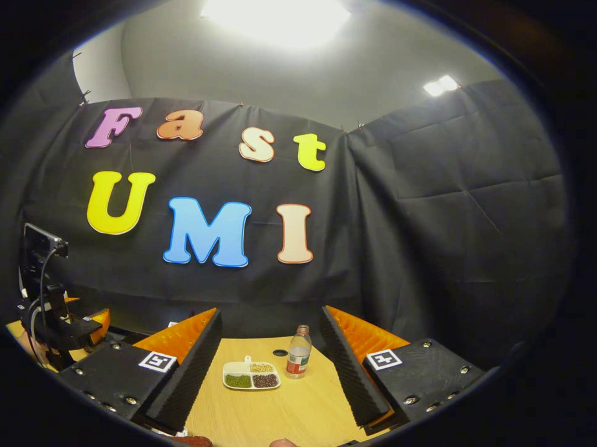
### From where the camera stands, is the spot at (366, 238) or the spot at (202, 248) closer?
the spot at (202, 248)

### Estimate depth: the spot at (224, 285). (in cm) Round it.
69 centimeters

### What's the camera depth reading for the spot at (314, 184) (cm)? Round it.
98 centimeters

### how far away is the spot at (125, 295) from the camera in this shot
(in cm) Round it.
51 centimeters

